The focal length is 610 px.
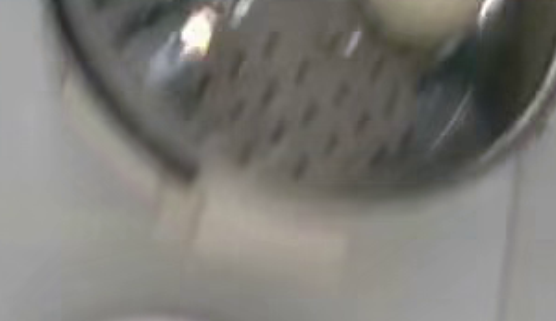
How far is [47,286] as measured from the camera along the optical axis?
42.5 centimetres

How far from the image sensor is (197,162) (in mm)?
312

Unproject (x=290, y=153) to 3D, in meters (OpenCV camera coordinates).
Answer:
(0.006, -0.004, 0.357)

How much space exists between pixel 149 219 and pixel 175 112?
156 millimetres

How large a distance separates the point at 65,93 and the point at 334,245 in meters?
0.251

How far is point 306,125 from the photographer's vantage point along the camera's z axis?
0.364 m

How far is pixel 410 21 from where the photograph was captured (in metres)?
0.390

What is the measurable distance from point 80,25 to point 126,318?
0.231 meters

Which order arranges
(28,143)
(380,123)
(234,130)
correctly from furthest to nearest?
(28,143) → (380,123) → (234,130)

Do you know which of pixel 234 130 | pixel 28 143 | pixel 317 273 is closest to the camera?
pixel 234 130

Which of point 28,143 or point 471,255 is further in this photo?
point 471,255

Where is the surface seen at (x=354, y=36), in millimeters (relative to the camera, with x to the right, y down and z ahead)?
(44, -72, 385)

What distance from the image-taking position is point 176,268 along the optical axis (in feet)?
1.530

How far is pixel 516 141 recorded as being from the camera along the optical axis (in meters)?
0.348

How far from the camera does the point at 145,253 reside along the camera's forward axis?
1.504 ft

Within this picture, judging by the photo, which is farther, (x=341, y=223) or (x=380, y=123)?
(x=341, y=223)

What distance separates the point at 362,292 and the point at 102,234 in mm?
226

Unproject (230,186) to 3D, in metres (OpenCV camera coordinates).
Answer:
(-0.023, 0.013, 0.296)

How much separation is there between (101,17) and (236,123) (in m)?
0.092

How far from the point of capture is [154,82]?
33.0 cm

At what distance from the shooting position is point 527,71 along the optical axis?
14.54 inches

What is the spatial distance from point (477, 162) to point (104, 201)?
260 mm

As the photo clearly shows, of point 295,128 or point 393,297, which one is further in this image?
point 393,297
